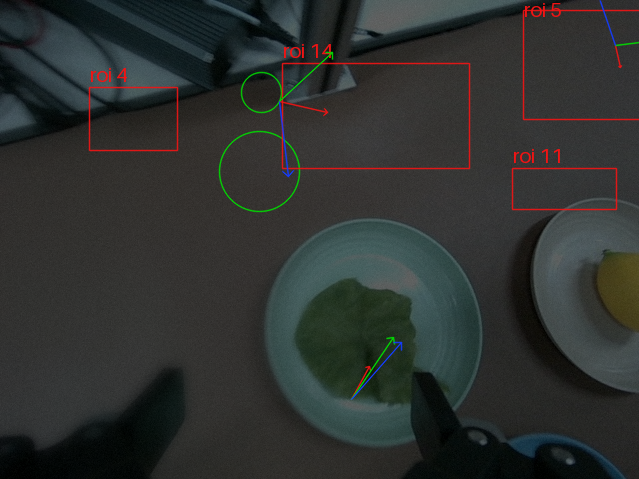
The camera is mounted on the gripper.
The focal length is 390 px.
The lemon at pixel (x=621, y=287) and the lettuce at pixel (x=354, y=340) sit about 27.6 cm from each other.
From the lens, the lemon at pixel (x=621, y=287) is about 38.3 cm away.
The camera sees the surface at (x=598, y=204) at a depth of 41.6 cm.
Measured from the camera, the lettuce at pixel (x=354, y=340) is 34.7 cm away.
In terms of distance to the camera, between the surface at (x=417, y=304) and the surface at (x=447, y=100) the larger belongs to the surface at (x=447, y=100).
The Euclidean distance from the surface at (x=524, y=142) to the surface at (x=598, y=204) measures 10.5 cm.
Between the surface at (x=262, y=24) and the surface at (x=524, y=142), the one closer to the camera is the surface at (x=262, y=24).
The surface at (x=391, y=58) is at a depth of 45.8 cm.
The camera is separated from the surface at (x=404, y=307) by 35.8 cm.
